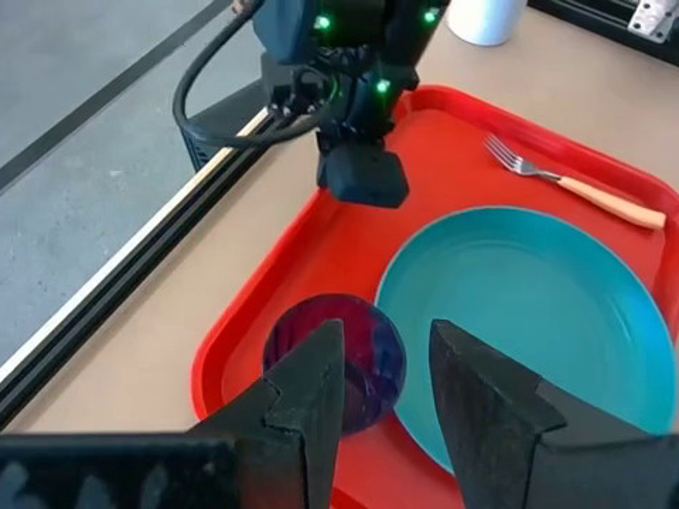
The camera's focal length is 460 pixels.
Measured from the camera, the closer of the spot at pixel (432, 168) and the spot at pixel (129, 116) is the spot at pixel (432, 168).
The spot at pixel (81, 28) and the spot at pixel (251, 153) differ in depth, and the closer of them is the spot at pixel (251, 153).
The spot at pixel (207, 72) is at a depth of 1.896 meters.
